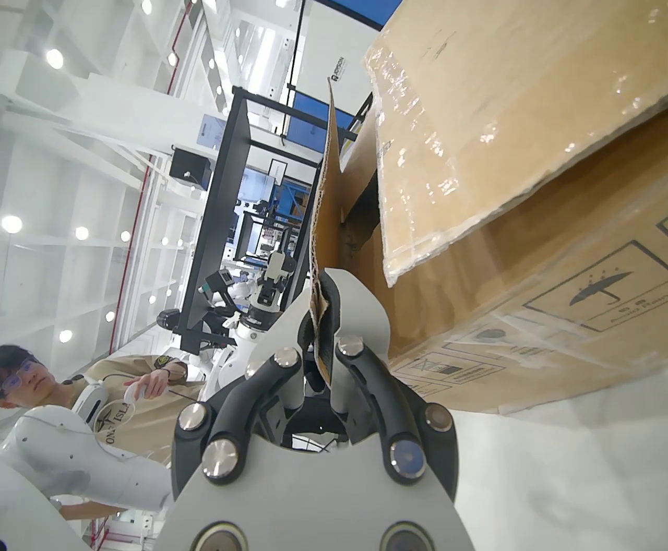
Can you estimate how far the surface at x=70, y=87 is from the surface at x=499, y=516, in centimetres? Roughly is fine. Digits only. 505
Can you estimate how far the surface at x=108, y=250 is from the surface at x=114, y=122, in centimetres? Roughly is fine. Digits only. 224
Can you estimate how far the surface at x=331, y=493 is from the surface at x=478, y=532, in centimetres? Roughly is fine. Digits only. 28
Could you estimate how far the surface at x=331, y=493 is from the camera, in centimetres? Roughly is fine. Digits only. 5
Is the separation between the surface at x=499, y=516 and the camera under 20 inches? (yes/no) Yes
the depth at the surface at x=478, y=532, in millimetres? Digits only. 218
